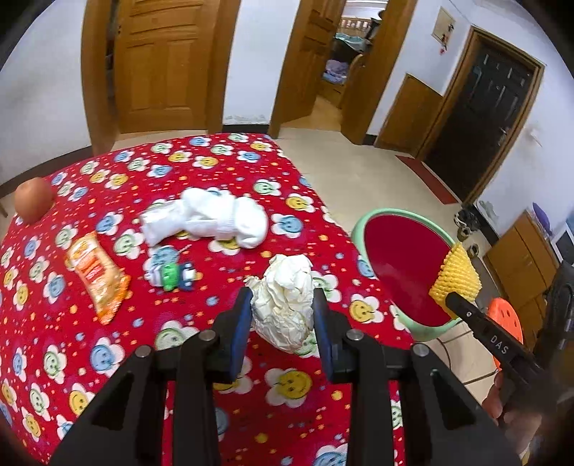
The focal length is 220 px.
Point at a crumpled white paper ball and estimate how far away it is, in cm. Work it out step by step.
Pixel: (283, 287)
Endpoints: (251, 304), (311, 304)
Size in the image = 311 - 251 = 60 px
Actual size ~ 3.0 cm
Distance from the camera = focal length * actual size / size in the image = 220 * 3.0 / 60 = 11.0 cm
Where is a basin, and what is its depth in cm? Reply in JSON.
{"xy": [402, 272], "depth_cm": 45.3}
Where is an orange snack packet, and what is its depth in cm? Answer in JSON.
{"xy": [97, 276], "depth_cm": 14.7}
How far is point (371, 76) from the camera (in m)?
1.47
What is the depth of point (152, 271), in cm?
17.2
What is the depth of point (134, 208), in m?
0.23
